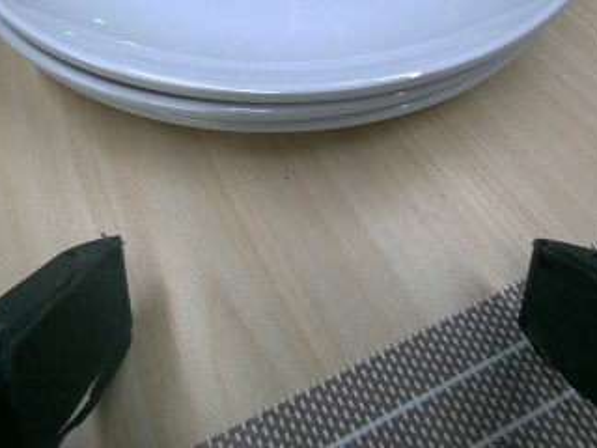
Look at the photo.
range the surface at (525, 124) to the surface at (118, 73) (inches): 5
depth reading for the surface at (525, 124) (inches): 5
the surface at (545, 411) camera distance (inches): 4
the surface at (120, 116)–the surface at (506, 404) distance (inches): 5
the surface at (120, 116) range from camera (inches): 5
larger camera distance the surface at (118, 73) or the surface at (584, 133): surface at (584, 133)
